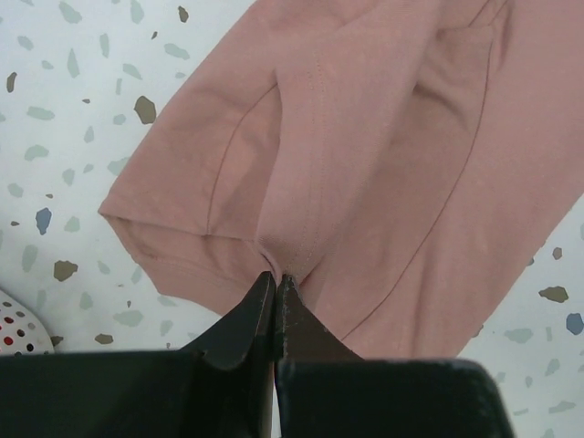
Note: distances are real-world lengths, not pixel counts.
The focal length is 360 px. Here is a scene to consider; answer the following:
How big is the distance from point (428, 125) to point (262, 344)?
0.199 m

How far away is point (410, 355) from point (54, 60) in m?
0.317

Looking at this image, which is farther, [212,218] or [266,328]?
[212,218]

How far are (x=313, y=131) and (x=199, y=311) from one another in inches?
6.07

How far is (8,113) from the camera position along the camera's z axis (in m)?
0.245

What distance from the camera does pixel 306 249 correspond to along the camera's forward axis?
0.174m

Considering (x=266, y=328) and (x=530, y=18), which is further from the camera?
(x=530, y=18)

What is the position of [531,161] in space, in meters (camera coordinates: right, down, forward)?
(0.150, -0.039, 0.226)

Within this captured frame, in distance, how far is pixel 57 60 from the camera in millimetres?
239

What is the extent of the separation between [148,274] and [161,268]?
0.011 m

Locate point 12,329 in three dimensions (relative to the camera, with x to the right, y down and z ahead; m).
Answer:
(-0.185, 0.070, 0.228)

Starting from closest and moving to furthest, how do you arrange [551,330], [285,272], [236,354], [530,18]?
1. [236,354]
2. [285,272]
3. [530,18]
4. [551,330]

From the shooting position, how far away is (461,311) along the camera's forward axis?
24.0 cm

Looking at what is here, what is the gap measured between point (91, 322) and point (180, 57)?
0.655 ft

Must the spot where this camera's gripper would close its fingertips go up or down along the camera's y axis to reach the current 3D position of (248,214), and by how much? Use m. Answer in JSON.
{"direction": "up", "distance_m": 0.029}

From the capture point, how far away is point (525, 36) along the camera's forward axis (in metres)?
0.220

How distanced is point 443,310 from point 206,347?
0.204m

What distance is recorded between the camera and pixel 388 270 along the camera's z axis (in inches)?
9.58

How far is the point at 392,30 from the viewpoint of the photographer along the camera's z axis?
19.6cm

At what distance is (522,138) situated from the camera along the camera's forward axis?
0.225 metres

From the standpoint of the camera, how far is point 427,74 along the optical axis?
0.221m

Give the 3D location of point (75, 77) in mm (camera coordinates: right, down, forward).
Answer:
(-152, -99, 239)

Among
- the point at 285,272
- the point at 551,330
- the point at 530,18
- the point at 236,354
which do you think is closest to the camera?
the point at 236,354

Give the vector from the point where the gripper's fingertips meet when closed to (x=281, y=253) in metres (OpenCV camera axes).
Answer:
(0.001, -0.010, 0.017)

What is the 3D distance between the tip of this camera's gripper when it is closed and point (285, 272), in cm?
1.8

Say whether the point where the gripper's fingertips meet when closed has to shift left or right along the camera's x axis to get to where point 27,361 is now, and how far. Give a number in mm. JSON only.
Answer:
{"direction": "left", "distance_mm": 17}

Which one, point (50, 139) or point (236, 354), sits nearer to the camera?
point (236, 354)
